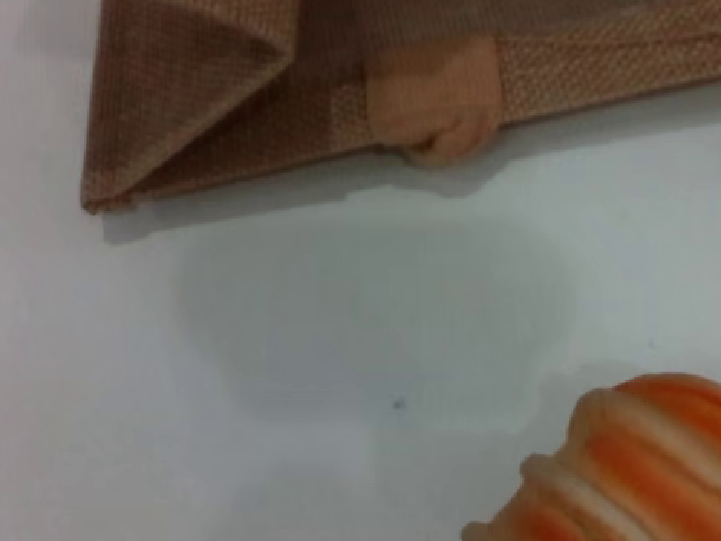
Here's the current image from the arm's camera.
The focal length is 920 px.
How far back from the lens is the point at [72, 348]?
Somewhere near 24.3 centimeters.
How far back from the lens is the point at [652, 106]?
Somewhere near 25.5 centimeters.
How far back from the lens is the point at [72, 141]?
Somewhere near 28.0 centimeters.
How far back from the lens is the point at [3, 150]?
Somewhere near 28.1 centimeters.
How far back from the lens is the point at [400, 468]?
Somewhere near 21.4 centimeters.
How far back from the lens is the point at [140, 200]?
Somewhere near 25.8 centimeters.
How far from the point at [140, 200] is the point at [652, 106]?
Somewhere around 14.4 centimeters.
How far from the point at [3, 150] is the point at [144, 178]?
Looks like 5.7 centimeters.
